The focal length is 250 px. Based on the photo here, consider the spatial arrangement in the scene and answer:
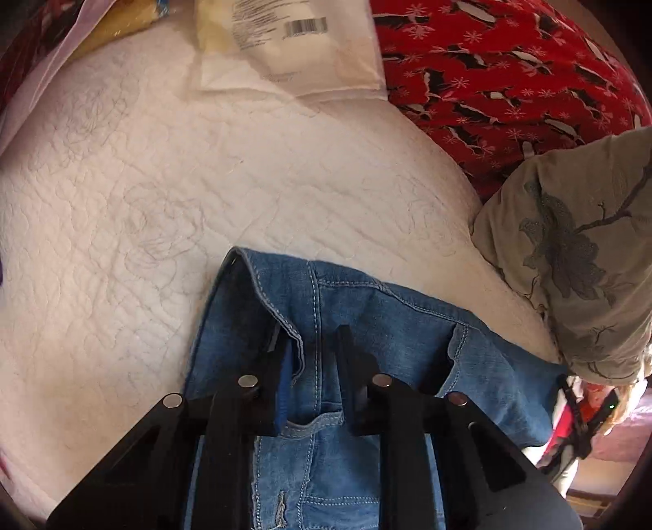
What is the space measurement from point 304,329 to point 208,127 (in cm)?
14.3

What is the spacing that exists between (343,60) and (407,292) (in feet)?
0.595

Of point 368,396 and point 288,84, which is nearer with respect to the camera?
point 368,396

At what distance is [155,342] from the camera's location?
0.117m

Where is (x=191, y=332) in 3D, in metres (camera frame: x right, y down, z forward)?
(-0.068, 0.036, 0.124)

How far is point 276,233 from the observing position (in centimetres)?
14.8

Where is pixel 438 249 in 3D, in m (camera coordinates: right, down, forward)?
(0.103, -0.015, 0.191)

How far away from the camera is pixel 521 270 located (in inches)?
8.14

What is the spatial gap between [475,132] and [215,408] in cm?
31.8

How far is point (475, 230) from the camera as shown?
0.220 meters

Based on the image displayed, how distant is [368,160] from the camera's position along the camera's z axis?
0.179 metres

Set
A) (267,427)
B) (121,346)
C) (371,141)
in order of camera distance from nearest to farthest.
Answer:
(267,427) → (121,346) → (371,141)

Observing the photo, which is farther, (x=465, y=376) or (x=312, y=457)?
(x=465, y=376)

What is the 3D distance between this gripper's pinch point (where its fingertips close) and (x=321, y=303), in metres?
0.016

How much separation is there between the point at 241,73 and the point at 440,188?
203mm

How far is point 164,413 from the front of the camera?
0.190ft

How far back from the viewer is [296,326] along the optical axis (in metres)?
0.123

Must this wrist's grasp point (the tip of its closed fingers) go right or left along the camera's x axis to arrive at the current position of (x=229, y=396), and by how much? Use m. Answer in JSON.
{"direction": "left", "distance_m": 0.026}

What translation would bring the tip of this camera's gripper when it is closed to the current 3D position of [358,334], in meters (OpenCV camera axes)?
(0.026, 0.005, 0.010)

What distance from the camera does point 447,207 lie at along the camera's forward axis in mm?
207

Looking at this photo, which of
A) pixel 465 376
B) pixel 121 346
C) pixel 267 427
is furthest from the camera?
pixel 465 376

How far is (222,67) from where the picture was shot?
144 mm

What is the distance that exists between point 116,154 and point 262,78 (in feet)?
0.408

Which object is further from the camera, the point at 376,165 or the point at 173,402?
the point at 376,165

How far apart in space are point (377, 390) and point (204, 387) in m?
0.093

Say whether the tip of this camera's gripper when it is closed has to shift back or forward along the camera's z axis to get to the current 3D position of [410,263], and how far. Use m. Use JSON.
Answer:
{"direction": "forward", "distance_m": 0.047}

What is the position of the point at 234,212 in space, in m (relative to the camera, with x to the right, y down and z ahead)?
(-0.048, -0.032, 0.141)
